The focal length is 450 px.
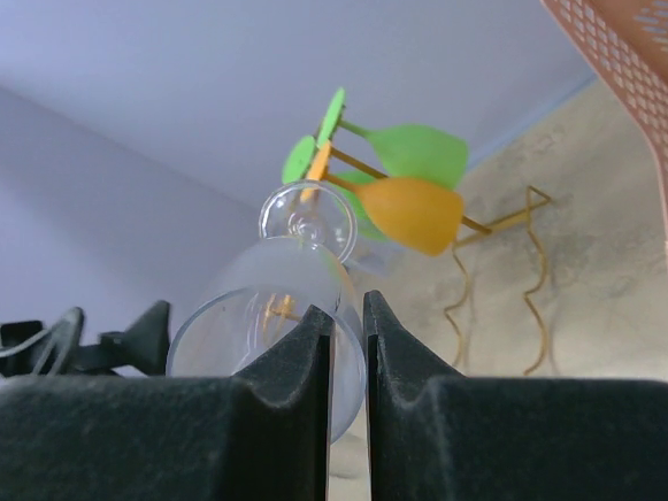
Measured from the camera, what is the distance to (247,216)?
3.613 feet

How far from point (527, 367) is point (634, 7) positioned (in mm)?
422

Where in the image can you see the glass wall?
(271, 305)

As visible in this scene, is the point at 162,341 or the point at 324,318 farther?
the point at 162,341

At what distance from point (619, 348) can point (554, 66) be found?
0.46 meters

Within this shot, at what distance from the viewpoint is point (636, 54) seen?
1.554 feet

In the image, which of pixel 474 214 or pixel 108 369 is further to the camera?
pixel 474 214

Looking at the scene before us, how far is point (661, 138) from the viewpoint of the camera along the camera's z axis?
0.44 meters

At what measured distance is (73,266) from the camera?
860 mm

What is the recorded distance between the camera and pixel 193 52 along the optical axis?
78.4 centimetres

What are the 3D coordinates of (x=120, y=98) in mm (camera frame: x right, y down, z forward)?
(-416, -296, 891)

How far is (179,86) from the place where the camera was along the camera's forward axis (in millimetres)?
850

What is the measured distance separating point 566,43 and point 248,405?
78.5 centimetres

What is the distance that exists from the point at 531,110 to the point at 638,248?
0.35m

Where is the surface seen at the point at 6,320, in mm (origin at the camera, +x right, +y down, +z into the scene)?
(-553, 117, 777)

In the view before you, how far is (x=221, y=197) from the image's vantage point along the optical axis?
1080mm

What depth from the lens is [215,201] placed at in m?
1.07
